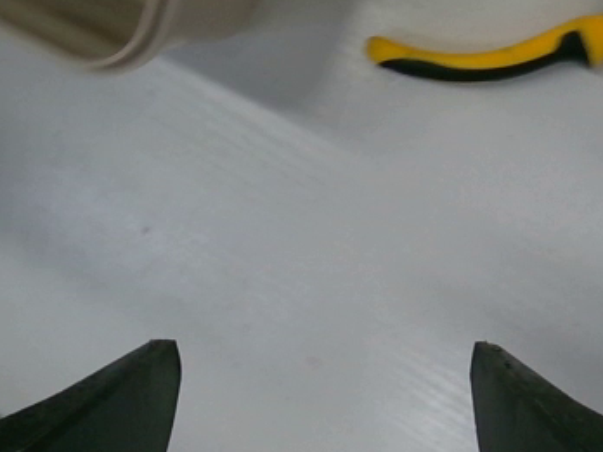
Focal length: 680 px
| the surface at (x=38, y=115) depth estimate (cm) | 32.6 |
| Euclidean the surface at (x=598, y=224)–the surface at (x=269, y=111) (cm) | 14.5 |
| the surface at (x=598, y=213) camera range (cm) | 26.8 |
| the surface at (x=267, y=12) camera range (cm) | 28.8 |
